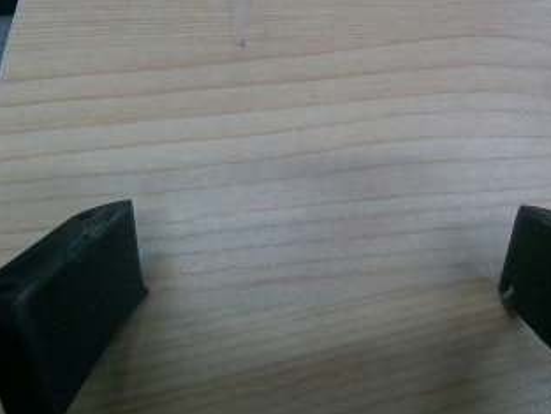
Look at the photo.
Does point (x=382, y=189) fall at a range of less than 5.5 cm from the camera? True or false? False
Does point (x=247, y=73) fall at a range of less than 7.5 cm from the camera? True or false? False
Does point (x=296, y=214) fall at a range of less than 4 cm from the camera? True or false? False
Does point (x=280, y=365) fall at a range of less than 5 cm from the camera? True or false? False
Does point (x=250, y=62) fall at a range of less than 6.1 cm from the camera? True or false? False
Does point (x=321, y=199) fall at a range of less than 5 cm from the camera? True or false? False
